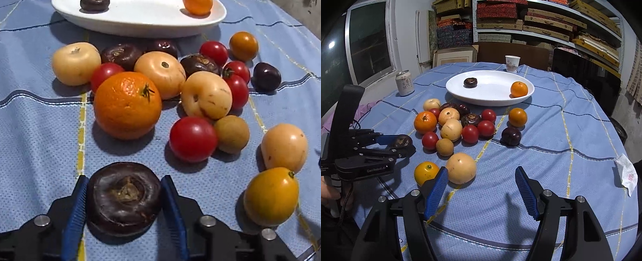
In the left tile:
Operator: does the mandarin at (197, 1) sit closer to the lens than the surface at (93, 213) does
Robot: no
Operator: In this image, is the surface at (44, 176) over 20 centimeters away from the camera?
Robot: no
